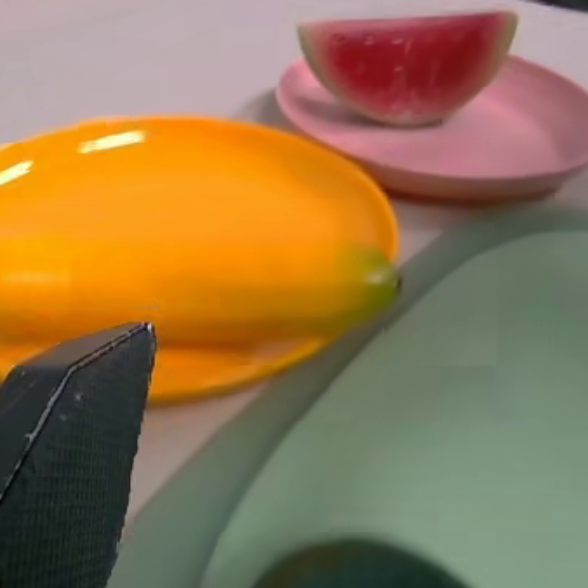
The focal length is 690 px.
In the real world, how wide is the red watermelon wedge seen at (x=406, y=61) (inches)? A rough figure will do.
approx. 2 in
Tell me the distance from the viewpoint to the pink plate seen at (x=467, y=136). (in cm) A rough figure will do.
approx. 40 cm
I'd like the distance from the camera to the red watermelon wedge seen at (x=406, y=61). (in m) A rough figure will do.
approx. 0.38 m
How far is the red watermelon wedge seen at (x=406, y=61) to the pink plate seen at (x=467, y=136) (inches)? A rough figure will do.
approx. 2 in
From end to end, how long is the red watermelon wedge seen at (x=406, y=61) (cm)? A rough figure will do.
approx. 11 cm
